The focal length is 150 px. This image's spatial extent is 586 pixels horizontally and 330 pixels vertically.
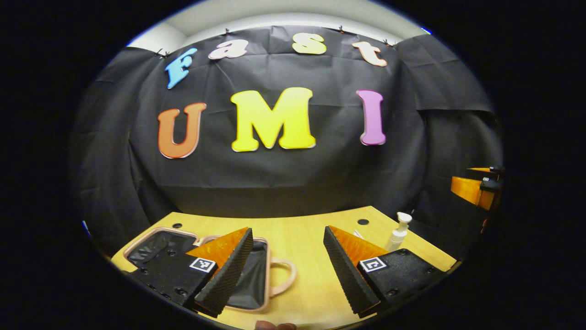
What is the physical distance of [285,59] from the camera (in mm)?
486

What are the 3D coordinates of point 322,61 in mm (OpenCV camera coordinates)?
(145, -563, 498)

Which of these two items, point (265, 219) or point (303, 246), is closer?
point (303, 246)

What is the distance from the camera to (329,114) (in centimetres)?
53.9

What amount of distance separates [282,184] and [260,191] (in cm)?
9.6

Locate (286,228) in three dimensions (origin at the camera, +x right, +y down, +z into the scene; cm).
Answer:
(-2.0, 26.6, 51.2)

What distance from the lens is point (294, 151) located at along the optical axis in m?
0.55

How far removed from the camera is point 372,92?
52.9 cm

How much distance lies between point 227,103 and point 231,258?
0.61m

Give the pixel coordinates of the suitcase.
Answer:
[256,275]

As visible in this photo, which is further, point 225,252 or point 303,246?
point 303,246

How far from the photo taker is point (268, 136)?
1.763 ft

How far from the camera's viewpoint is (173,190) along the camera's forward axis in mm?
537

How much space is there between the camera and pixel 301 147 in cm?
55.3

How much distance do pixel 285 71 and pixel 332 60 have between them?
249 mm

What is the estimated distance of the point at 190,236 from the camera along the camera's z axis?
32.8 centimetres

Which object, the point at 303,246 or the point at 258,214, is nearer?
the point at 303,246

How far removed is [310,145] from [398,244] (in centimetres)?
48.1

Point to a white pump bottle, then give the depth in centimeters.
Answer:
(398,231), 24.6 centimeters
